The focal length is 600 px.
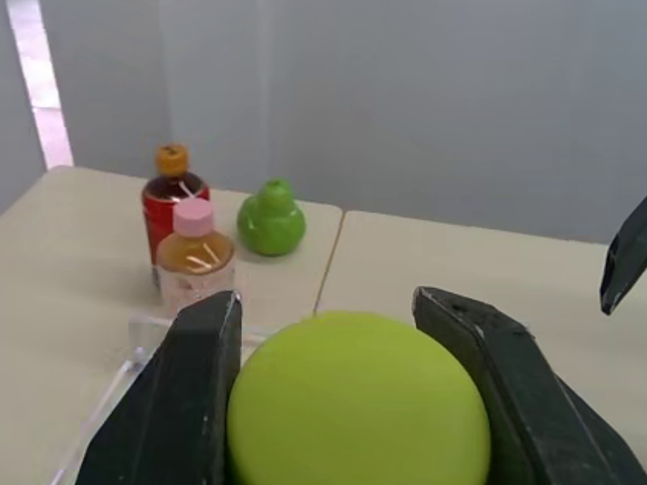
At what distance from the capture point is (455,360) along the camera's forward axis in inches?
3.02

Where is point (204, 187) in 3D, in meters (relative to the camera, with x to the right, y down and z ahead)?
(-0.102, -0.047, 0.512)

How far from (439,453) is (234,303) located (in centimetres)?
3.6

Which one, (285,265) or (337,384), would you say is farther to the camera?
(285,265)

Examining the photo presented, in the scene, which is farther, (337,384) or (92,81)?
(92,81)

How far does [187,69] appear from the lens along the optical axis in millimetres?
855

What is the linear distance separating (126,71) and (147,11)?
0.090 m

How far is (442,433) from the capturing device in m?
0.069

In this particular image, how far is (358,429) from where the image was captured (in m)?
0.068

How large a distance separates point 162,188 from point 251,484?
464 millimetres

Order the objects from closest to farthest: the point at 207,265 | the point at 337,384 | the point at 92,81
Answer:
the point at 337,384, the point at 207,265, the point at 92,81

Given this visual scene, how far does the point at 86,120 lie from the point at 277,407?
88.8 centimetres

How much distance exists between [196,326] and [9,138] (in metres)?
0.818

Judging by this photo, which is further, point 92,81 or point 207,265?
point 92,81

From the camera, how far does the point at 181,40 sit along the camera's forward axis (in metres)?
0.821

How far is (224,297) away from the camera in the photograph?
88 mm

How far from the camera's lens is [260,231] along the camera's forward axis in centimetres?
59.7

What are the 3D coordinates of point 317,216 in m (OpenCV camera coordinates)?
(-0.007, -0.029, 0.682)

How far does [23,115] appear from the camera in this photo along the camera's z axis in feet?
2.604

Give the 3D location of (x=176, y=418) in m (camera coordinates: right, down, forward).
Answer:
(-0.016, 0.019, 0.063)

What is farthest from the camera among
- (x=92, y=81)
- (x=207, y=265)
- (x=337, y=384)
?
(x=92, y=81)

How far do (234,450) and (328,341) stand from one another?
0.060 ft

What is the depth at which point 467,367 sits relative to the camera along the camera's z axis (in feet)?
0.262
